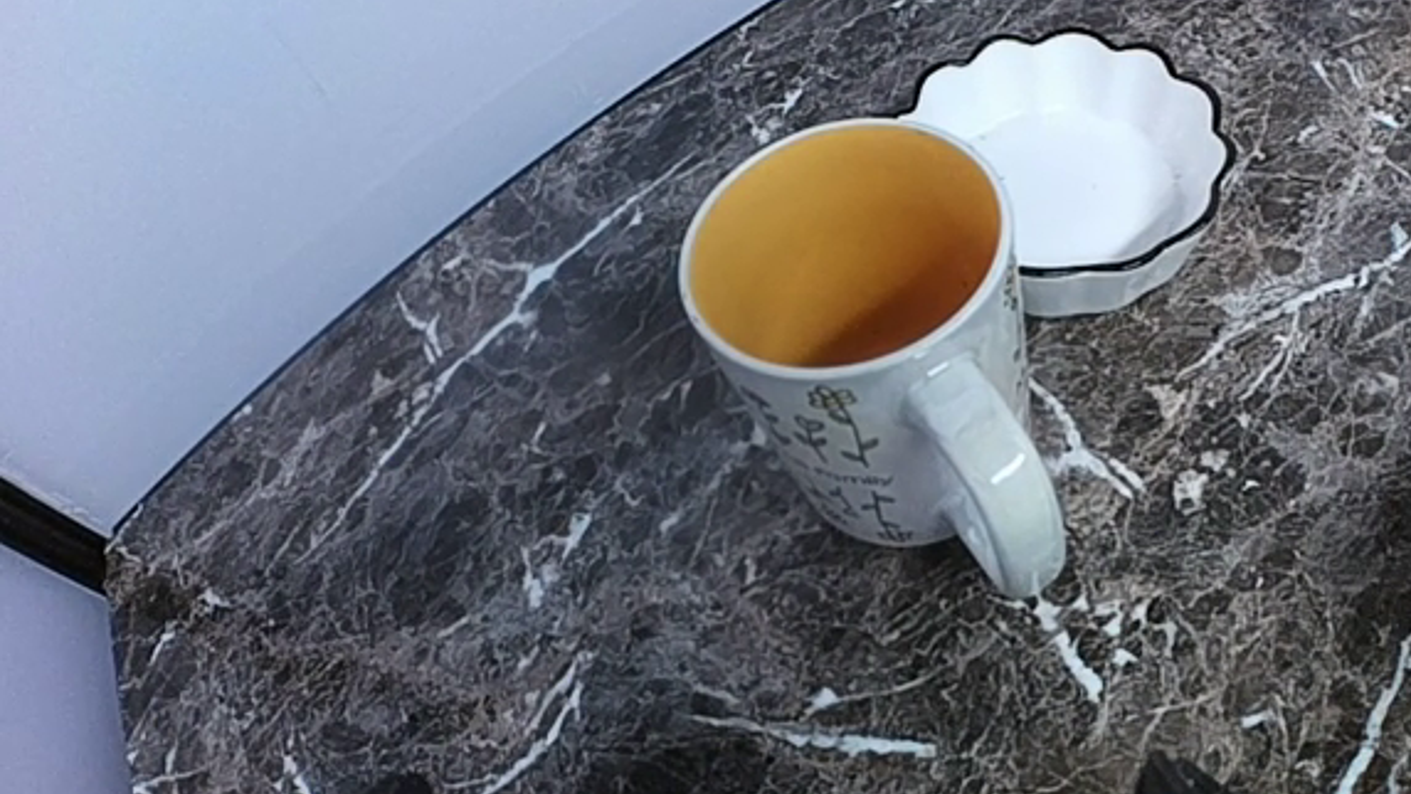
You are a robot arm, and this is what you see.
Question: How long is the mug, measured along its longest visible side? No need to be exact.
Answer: 5 inches

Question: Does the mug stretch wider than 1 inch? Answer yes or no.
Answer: yes

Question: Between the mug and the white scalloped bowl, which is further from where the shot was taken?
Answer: the white scalloped bowl

